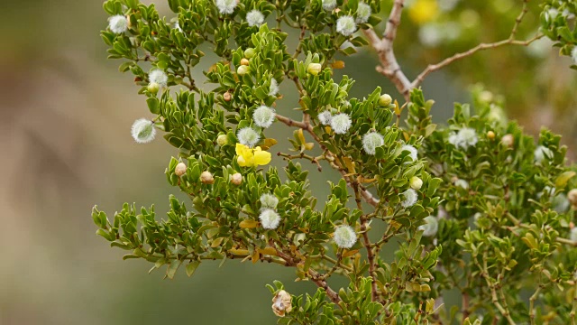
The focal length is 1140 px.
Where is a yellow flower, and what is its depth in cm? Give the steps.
Location: (251, 156)
Opposite edges: (236, 153), (270, 159)
Span in pixels = √((270 − 236)² + (159 − 153)²) = 35 px
True span ≈ 1.3 cm
Depth = focal length × true span ÷ span in pixels = 1140 × 1.3 ÷ 35 = 42.3 cm
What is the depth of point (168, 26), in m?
0.48
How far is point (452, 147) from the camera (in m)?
0.52
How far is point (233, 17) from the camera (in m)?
0.48
